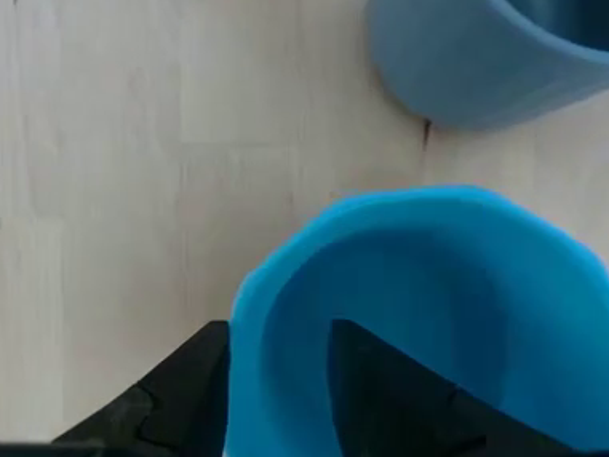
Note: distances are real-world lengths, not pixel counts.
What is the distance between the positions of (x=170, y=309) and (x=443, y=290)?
0.326 feet

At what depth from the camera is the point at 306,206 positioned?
20.3 cm

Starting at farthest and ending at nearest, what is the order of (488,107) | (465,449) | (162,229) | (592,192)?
(592,192)
(162,229)
(488,107)
(465,449)

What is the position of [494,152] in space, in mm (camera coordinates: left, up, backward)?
(-73, 29, -213)

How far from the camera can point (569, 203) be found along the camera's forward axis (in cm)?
21.7

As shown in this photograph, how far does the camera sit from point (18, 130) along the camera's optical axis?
189 millimetres

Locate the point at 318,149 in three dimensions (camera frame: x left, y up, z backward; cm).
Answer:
(-0.5, 3.0, -20.4)

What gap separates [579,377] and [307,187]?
11.0 centimetres

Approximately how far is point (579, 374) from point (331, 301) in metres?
0.073

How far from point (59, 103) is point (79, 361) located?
0.331 ft

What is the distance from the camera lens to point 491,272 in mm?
146

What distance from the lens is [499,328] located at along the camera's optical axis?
15.1 cm

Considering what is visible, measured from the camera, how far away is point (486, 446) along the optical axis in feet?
0.193

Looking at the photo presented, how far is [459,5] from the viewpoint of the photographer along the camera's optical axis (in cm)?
13.6

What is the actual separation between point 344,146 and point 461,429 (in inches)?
6.02

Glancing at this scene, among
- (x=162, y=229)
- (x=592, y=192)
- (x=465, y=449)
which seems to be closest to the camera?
(x=465, y=449)

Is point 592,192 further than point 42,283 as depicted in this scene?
Yes

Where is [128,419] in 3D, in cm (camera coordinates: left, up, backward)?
(2.2, -2.4, -6.1)

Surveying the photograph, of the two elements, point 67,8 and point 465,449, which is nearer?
point 465,449

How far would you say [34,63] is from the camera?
19.0 cm

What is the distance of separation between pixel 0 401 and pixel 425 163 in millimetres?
190

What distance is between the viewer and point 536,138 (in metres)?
0.216

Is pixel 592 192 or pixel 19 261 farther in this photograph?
pixel 592 192
